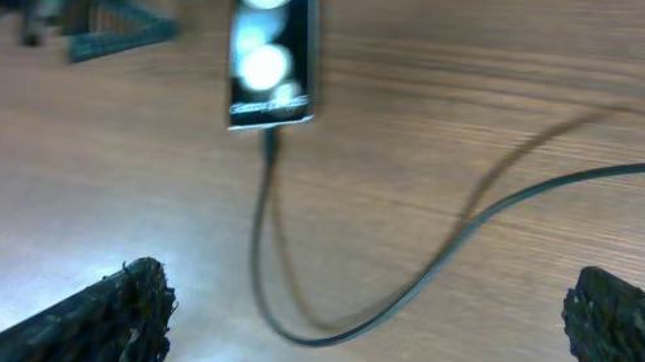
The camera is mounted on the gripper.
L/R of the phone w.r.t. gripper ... left
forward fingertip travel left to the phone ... 241 mm
